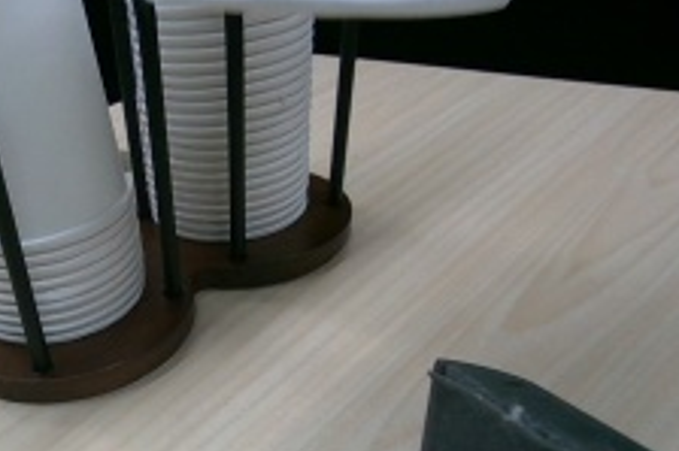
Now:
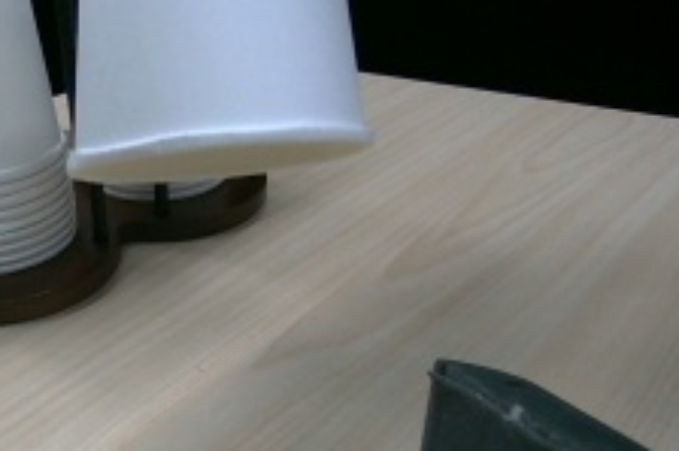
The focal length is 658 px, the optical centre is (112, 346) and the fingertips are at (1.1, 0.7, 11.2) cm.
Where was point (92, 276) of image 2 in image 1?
[167, 341]
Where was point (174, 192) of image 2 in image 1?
[251, 229]
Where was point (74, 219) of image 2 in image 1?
[142, 270]
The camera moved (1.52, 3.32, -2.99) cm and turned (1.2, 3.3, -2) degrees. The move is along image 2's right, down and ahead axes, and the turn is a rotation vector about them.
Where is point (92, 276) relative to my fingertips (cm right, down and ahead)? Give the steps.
In image 1: (167, 341)
Lens distortion: small
Corrected for the turn = (167, 341) rotated by (-1.2, -3.3, 2) degrees = (129, 356)
Shift in y = 356 − 276 = 80 px
Pixels from centre = 356 − 346 = 10 px
Depth = (focal length × move down − pixels from centre × move ahead) / shift = (658 × 3.32 − 10 × (-2.99)) / 80 = (2184.56 − (-29.9)) / 80 = 2214.46 / 80 = 27.7 cm
Right of the camera = (x − centre x) × depth / focal length = (92 − 112) × 27.7 / 658 = -0.8 cm
Down from the camera = (y − centre y) × depth / focal length = (276 − 346) × 27.7 / 658 = -2.9 cm
Offset = (right, down, depth) − fingertips = (-0.8, -2.9, 27.7) − (1.1, 0.7, 11.2) = (-1.9, -3.6, 16.5) cm
If I closed now, would that point be between the fingertips? no
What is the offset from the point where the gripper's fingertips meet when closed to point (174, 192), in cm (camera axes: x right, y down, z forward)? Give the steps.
In image 1: (251, 229)
Lens distortion: small
Corrected for the turn = (251, 229) rotated by (-1.2, -3.3, 2) degrees = (215, 249)
Shift in y = 249 − 192 = 57 px
Pixels from centre = 249 − 346 = -97 px
Depth = (focal length × move down − pixels from centre × move ahead) / shift = (658 × 3.32 − (-97) × (-2.99)) / 57 = (2184.56 − 290.03) / 57 = 1894.53 / 57 = 33.2 cm
Right of the camera = (x − centre x) × depth / focal length = (174 − 112) × 33.2 / 658 = 3.1 cm
Down from the camera = (y − centre y) × depth / focal length = (192 − 346) × 33.2 / 658 = -7.8 cm
Offset = (right, down, depth) − fingertips = (3.1, -7.8, 33.2) − (1.1, 0.7, 11.2) = (2.0, -8.5, 22.0) cm
If I closed now, would that point be between the fingertips? no
